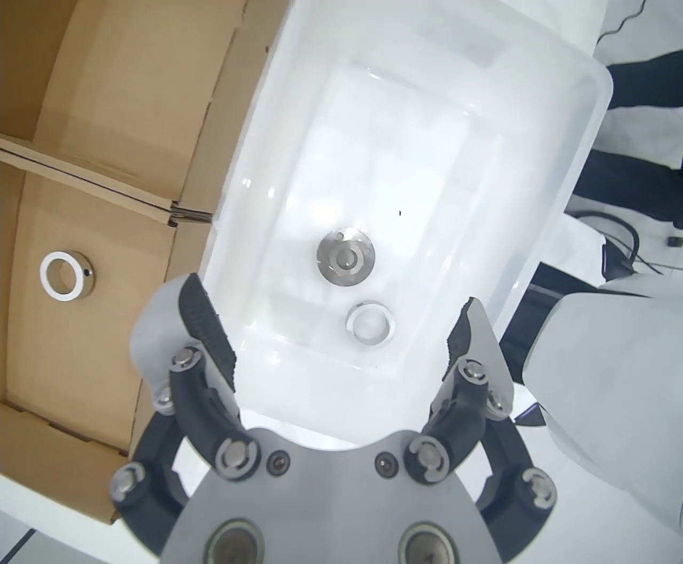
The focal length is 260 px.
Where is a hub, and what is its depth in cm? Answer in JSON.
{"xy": [345, 257], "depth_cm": 22.9}
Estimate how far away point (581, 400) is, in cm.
24.3
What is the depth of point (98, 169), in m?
0.214
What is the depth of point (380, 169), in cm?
23.7
